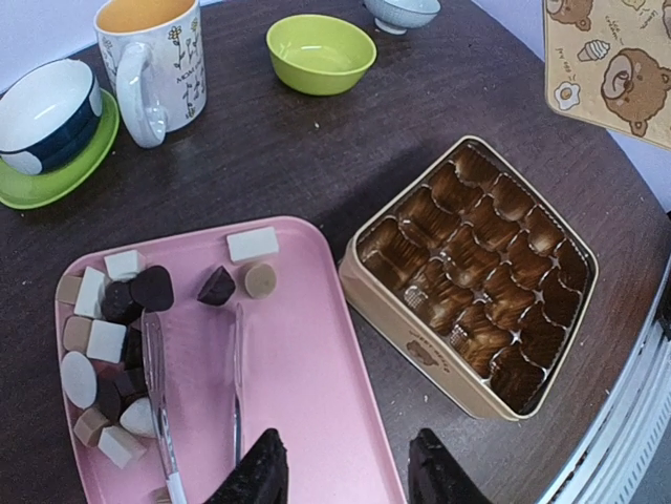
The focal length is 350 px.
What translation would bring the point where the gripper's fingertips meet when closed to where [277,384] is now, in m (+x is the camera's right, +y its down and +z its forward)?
(-0.048, 0.033, 0.141)

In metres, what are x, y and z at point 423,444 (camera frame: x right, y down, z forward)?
(0.020, 0.047, 0.081)

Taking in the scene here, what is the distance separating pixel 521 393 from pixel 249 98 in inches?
14.42

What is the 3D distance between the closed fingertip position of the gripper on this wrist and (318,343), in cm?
15.9

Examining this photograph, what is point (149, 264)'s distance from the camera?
0.791 feet

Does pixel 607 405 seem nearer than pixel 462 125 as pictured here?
Yes

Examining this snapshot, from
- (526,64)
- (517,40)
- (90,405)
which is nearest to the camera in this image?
(90,405)

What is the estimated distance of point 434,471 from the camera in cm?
6.8

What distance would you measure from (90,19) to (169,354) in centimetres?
44.4

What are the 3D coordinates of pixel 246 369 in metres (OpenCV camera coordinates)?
(-0.069, 0.075, 0.234)

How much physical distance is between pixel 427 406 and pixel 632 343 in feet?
0.98

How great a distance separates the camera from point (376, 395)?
0.25 meters

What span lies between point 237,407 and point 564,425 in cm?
29.5

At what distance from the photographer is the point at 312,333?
0.25 metres

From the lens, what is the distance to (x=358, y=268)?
22.4 cm

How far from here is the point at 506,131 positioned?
0.40 m

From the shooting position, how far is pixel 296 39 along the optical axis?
33.7 centimetres

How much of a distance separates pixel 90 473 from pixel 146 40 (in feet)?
1.01

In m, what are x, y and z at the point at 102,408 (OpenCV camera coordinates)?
(-0.165, 0.100, 0.188)

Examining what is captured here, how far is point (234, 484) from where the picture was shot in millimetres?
63

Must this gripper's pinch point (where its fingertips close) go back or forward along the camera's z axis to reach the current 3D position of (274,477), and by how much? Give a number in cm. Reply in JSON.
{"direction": "back", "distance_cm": 2.0}

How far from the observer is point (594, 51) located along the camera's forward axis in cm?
18.6

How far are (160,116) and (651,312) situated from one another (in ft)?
2.02

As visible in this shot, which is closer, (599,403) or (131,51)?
(131,51)

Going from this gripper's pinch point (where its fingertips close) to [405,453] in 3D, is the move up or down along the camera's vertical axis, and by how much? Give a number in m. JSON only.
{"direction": "down", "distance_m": 0.090}

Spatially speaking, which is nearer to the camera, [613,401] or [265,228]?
[265,228]

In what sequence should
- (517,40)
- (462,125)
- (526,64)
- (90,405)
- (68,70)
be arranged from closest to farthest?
(90,405) < (68,70) < (462,125) < (526,64) < (517,40)
